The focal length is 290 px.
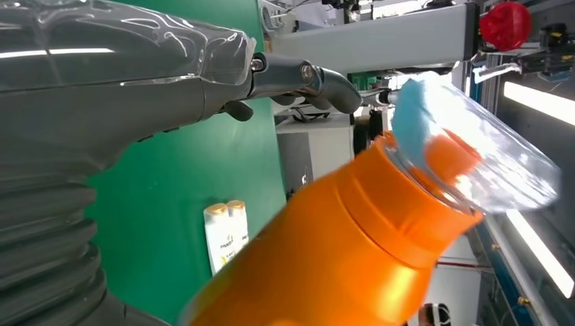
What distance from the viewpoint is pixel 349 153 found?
185.8cm

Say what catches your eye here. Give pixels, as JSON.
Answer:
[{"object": "orange bottle", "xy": [340, 252]}]
